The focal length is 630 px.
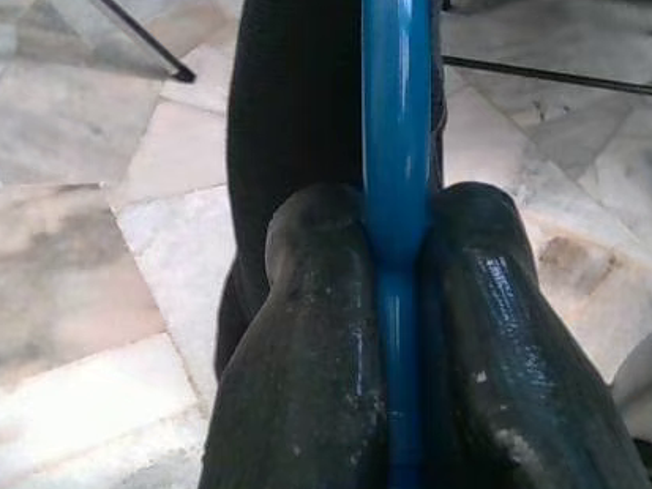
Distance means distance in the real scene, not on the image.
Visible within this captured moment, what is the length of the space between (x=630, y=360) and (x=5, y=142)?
3.203 feet

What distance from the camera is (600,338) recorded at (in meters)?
0.80

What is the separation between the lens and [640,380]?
0.37 meters

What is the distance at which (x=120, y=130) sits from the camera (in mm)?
1020

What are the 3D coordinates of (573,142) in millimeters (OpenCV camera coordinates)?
(389, -159, 967)

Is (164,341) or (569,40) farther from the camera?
(569,40)

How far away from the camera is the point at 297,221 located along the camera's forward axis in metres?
0.08

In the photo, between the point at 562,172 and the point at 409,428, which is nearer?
the point at 409,428

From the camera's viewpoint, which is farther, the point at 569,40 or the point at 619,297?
the point at 569,40

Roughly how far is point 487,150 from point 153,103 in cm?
55.5

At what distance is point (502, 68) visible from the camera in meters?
0.85

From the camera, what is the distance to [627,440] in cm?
6.5

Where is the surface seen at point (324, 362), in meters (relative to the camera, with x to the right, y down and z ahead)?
(0.000, 0.011, 0.061)

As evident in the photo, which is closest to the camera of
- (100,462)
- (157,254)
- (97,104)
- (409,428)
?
(409,428)

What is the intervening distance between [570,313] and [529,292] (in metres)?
0.82

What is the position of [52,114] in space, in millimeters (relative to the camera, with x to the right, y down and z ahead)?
(-458, -219, 1045)

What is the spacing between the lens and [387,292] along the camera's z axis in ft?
0.26

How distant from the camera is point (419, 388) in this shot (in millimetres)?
74

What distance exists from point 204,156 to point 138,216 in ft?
0.46

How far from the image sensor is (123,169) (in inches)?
38.41

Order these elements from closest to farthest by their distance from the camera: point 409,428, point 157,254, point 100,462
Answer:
point 409,428 < point 100,462 < point 157,254

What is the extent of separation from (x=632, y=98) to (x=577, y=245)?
318 millimetres

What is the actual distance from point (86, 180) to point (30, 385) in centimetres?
32.1
